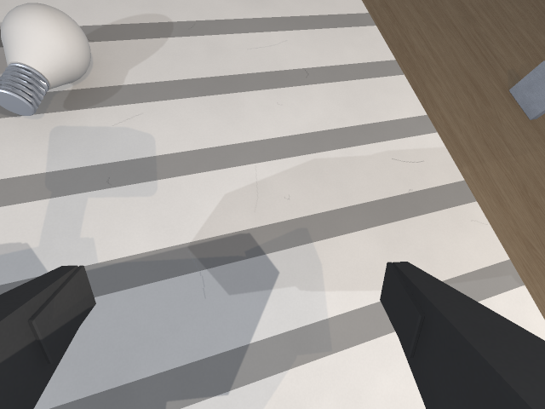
Q1. In the approach direction, what's the distance between the fingertips and the bulb @ [39, 55]?
A1. 7.4 cm

Q2. tcp to the spot at [166, 336] along the approach axis, how far
A2. 1.0 cm

Q3. is the bulb @ [39, 55] left of the jaws
(yes/no)
A3. yes

Q4. How far off is the spot at [318, 318] from the hand's fingertips?
A4. 5.5 cm

